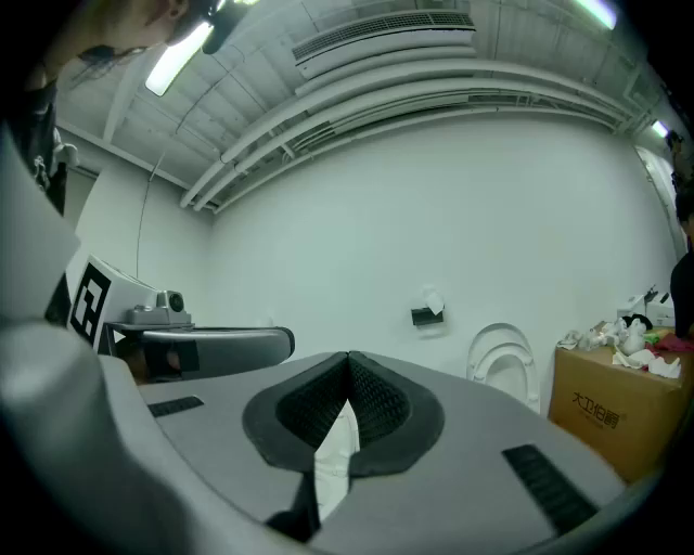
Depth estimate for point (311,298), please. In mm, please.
approximately 1124 millimeters
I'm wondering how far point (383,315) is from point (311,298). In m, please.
approximately 0.503 meters
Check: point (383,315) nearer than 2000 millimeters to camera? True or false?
true
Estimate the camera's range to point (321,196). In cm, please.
approximately 123.9 centimeters
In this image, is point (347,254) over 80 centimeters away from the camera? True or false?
true
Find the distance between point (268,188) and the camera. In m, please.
approximately 1.511 meters
